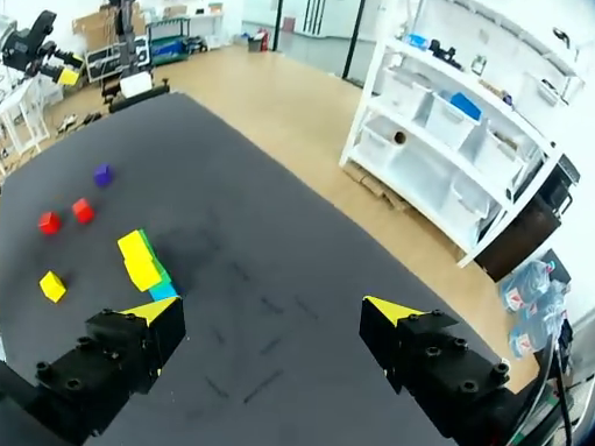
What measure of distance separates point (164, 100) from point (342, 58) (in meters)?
3.11

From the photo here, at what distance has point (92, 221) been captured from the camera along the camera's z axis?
333 mm

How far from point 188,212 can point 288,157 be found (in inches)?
54.71

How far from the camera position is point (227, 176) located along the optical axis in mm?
457

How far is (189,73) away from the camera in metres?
2.44

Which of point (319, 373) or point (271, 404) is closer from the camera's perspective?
point (271, 404)

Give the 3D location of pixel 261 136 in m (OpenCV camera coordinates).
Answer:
(-0.274, -0.666, 1.808)

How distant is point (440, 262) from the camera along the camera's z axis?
1343mm

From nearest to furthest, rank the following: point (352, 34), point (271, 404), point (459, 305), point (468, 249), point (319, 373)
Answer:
point (271, 404), point (319, 373), point (459, 305), point (468, 249), point (352, 34)

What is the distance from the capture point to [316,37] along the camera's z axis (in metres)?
2.87

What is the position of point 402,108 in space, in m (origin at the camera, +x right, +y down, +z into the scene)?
(0.608, -0.641, 1.207)

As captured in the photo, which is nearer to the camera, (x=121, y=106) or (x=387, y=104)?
(x=387, y=104)

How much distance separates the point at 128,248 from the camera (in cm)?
23.6

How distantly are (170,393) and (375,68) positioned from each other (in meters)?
1.56

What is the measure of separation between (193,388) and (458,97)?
1.64m

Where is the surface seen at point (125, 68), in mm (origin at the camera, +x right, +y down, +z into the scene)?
(-1543, -1407, 1488)

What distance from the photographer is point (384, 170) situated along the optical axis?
151.6 cm

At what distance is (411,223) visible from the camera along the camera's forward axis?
1.51 meters

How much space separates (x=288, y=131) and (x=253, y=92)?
79.8 cm

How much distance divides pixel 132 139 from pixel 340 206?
122.1 centimetres

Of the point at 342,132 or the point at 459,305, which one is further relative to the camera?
the point at 342,132

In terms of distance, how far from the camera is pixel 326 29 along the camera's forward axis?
2.69 metres

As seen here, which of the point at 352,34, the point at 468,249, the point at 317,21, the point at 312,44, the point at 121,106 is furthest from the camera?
the point at 312,44
